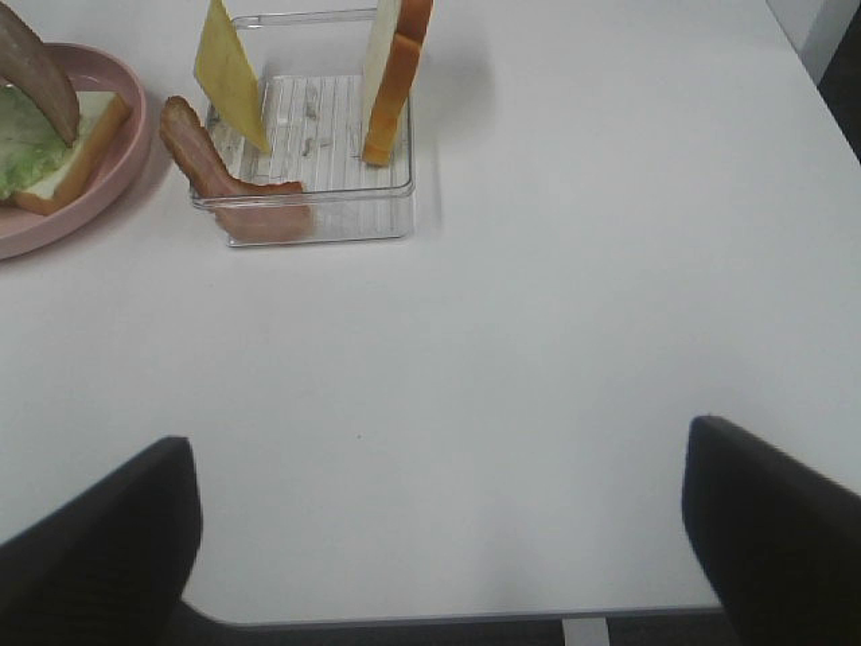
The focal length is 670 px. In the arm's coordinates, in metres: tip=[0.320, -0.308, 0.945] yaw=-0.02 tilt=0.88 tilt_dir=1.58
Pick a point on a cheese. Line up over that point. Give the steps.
Cheese: pixel (222, 67)
Going straight down, the gripper lands at: (439, 600)
Gap right in the image ≈ -0.141 m
Gap up in the image ≈ 0.329 m
Image right, in the arm's axes = (cos(yaw), sin(yaw)) = (cos(-0.02), sin(-0.02)) = (1.000, -0.020)
Image up, in the arm's axes = (-sin(yaw), cos(yaw)) = (0.020, 1.000)
Move = gap right * image right + gap up * image up = -0.141 * (1.000, -0.020) + 0.329 * (0.020, 1.000) = (-0.134, 0.332) m
Goal = tip + move = (0.320, -0.308) + (-0.134, 0.332) = (0.186, 0.024) m
Length of the move = sqrt((-0.134)^2 + 0.332^2) = 0.358 m
Lined up to begin with (within 0.02 m)? 0.358 >= 0.02, so no
